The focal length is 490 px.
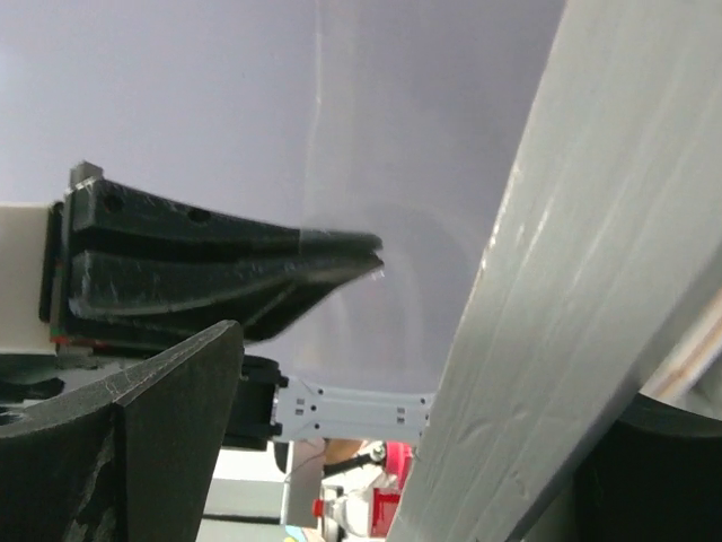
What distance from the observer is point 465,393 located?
0.078 meters

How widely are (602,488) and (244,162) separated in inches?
28.00

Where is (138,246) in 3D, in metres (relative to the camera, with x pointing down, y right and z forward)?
(-0.010, -0.088, 0.198)

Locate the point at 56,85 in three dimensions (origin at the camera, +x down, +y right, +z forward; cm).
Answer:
(-26.2, -42.8, 70.3)

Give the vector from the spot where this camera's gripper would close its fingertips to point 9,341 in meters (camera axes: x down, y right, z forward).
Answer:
(0.008, -0.133, 0.038)

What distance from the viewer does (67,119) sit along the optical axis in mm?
724

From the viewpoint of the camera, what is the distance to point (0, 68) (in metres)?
0.704

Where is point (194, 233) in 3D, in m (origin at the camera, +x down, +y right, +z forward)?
(-0.016, -0.069, 0.206)

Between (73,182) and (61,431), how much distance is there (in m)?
0.167

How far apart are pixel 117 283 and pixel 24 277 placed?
37 millimetres

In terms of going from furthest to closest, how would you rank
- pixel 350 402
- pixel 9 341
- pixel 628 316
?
pixel 350 402, pixel 9 341, pixel 628 316

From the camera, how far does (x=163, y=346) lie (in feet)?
0.676

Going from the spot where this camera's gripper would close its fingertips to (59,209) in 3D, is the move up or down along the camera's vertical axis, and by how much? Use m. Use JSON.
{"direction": "up", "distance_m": 0.042}

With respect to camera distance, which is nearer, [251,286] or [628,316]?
[628,316]

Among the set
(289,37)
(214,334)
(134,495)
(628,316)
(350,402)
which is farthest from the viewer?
(289,37)

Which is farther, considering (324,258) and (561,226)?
(324,258)

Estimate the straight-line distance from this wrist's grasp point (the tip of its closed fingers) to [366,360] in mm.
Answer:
402

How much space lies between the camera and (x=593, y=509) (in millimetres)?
74

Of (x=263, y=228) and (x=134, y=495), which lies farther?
(x=263, y=228)

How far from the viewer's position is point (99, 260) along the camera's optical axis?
18.4 cm

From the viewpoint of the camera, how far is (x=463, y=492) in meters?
0.083

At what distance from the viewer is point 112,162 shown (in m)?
0.745

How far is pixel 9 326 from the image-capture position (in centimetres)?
18.7

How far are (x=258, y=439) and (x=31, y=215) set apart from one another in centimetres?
34.1

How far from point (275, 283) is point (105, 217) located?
7.1 cm

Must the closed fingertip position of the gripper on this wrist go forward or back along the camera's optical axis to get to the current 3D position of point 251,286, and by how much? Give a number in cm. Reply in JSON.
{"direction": "forward", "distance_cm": 6.0}

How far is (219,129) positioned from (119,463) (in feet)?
2.245
